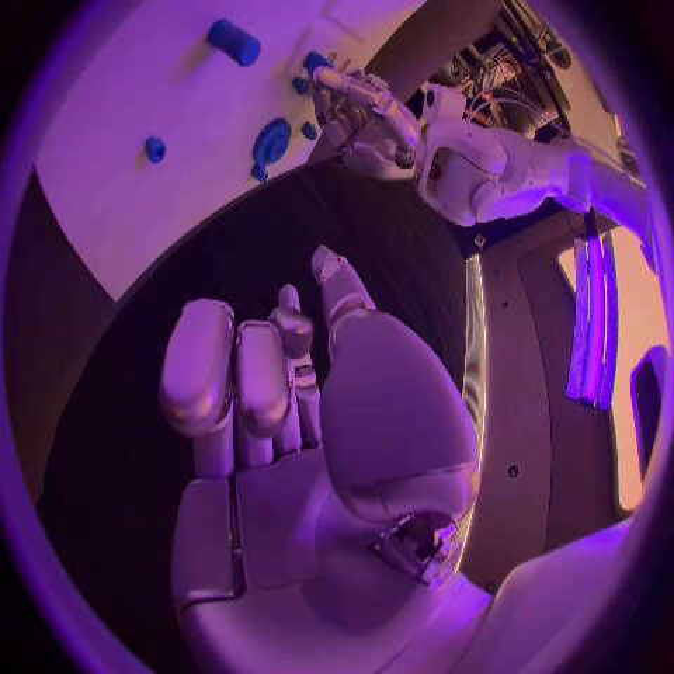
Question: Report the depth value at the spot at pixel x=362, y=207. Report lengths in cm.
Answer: Approx. 97.7 cm.

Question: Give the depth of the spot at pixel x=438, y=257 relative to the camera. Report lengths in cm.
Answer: Approx. 148.5 cm.

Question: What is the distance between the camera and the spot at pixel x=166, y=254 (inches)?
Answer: Approx. 7.1 in.

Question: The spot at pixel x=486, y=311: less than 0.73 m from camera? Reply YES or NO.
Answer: NO.

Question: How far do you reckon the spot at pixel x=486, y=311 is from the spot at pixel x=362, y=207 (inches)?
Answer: Approx. 68.3 in.

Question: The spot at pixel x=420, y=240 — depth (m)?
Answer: Approx. 1.322 m.

